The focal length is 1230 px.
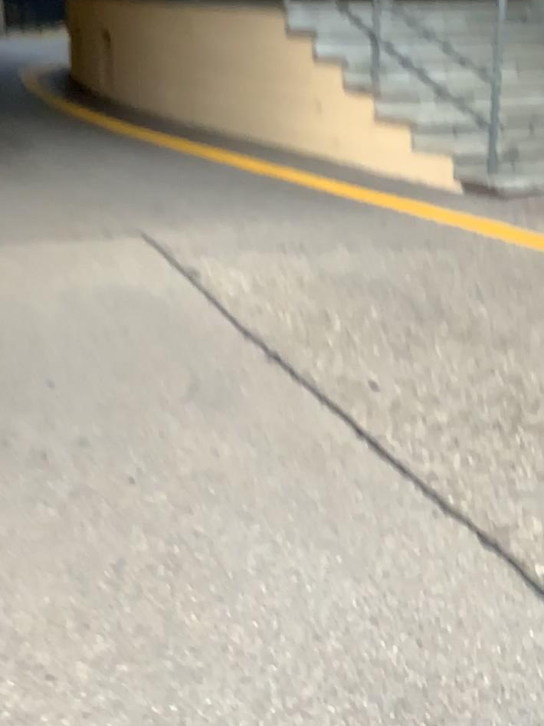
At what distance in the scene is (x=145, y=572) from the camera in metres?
2.77

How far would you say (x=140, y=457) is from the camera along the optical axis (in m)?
3.32

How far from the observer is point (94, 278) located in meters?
4.68

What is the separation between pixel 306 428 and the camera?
351cm

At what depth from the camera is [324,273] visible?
4820mm

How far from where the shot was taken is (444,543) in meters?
2.90

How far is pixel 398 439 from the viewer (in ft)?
11.3
